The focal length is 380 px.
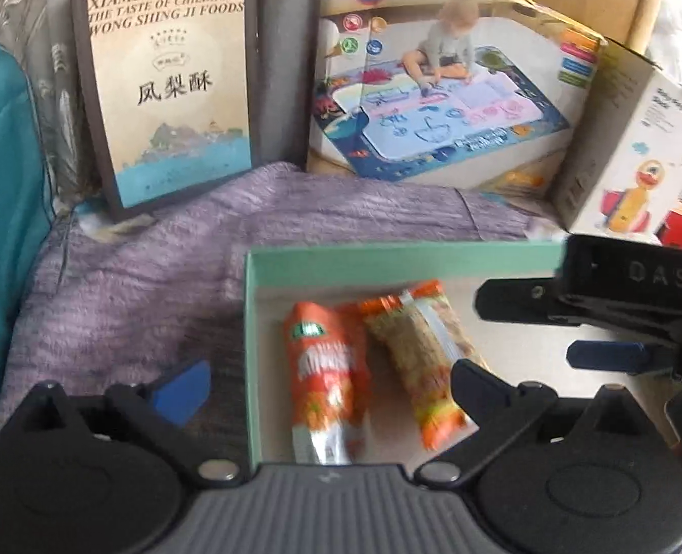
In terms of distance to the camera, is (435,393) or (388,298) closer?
(435,393)

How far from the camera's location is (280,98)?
0.343m

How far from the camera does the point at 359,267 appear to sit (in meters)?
0.271

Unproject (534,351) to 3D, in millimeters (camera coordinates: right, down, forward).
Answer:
(160, 62, 279)

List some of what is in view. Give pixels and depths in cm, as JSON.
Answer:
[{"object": "red-orange snack packet", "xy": [324, 380], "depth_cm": 23.1}, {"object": "shallow green box", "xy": [395, 259], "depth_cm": 27.2}, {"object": "purple cloth", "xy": [131, 289], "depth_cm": 26.7}, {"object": "brown pastry box", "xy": [171, 91], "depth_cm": 28.2}, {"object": "play-mat toy box", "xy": [446, 106], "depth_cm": 34.3}, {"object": "orange noodle-snack packet", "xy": [420, 356], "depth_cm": 22.8}]

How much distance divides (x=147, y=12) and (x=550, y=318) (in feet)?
1.135

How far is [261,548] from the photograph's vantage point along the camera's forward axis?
43 millimetres

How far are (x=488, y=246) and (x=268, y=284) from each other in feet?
0.553

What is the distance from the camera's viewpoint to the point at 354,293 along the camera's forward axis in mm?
282

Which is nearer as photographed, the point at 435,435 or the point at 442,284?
the point at 435,435

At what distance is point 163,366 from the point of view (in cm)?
22.6

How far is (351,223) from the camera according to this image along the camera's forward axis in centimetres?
35.1

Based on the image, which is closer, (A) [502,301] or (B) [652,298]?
(B) [652,298]

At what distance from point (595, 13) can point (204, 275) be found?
1.715ft

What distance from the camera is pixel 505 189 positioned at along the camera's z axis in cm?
42.8

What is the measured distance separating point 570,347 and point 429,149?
0.255 metres

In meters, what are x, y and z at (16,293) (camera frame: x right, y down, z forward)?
(-0.313, 0.017, 0.266)

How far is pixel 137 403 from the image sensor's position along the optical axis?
7.9 cm
